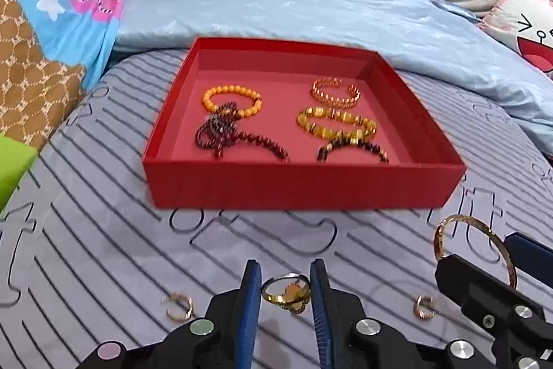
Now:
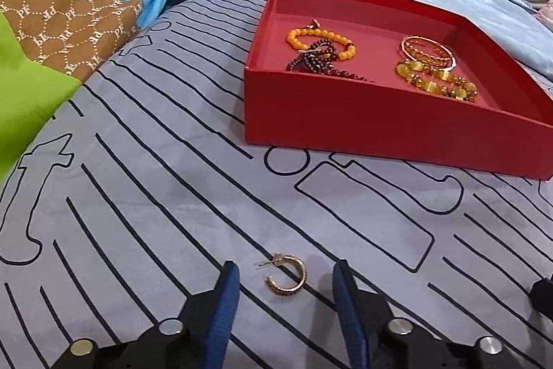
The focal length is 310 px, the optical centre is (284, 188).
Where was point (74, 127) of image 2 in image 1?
[34, 197]
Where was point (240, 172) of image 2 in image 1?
[151, 232]
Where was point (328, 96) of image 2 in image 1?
[204, 174]
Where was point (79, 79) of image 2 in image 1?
[35, 149]
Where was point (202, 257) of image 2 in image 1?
[127, 298]
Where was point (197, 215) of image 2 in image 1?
[122, 266]
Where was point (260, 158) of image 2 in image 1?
[166, 219]
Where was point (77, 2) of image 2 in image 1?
[29, 71]
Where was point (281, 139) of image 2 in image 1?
[182, 203]
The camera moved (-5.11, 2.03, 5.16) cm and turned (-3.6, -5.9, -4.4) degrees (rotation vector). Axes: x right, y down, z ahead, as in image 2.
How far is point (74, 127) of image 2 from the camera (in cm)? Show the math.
Same point in image 1: (34, 197)
Lens distortion: too large to triangulate
Estimated depth ≈ 17.3 cm
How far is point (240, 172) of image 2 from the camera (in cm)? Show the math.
Same point in image 1: (151, 232)
Lens distortion: too large to triangulate
Estimated depth ≈ 16.3 cm
